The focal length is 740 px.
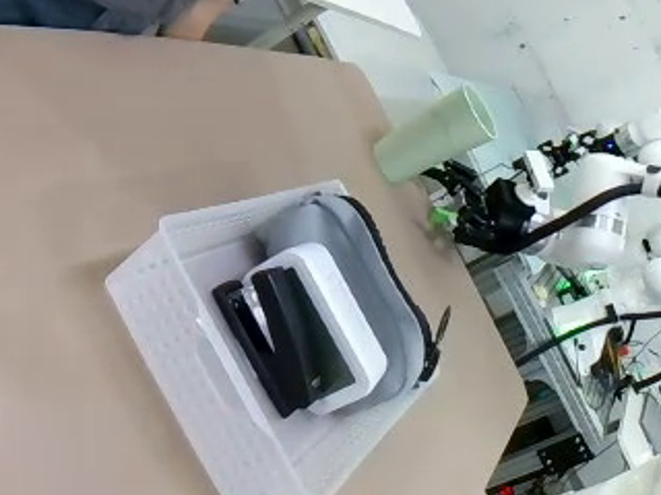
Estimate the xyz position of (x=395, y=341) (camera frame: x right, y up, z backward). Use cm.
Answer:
(5.6, -8.2, -64.5)

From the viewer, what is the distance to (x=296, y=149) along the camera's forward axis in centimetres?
85.7

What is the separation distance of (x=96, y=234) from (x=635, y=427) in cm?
195.0

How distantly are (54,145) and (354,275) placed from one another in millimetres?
276

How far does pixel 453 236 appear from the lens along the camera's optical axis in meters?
1.077

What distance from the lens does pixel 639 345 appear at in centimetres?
252.3

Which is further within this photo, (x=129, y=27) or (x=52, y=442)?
(x=129, y=27)

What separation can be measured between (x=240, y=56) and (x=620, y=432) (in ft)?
5.284

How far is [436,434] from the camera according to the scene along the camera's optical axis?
81.1 centimetres

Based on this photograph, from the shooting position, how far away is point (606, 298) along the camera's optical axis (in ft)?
6.748

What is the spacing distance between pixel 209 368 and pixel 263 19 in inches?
40.84

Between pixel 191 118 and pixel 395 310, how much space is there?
0.267 meters

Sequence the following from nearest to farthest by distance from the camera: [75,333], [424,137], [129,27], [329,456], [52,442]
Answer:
[52,442] < [75,333] < [329,456] < [129,27] < [424,137]

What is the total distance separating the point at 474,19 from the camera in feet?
10.210

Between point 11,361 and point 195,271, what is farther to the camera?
point 195,271

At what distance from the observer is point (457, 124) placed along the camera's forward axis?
95.9 cm

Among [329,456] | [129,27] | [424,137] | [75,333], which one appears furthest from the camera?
[424,137]

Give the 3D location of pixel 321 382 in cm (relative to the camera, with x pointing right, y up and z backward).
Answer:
(-0.9, -10.9, -59.9)

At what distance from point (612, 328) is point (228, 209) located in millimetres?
1796

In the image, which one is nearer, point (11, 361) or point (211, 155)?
point (11, 361)

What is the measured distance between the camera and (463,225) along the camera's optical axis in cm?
106.8

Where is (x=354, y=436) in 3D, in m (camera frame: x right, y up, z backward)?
(0.017, -0.151, -0.584)

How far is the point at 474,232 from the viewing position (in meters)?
1.069
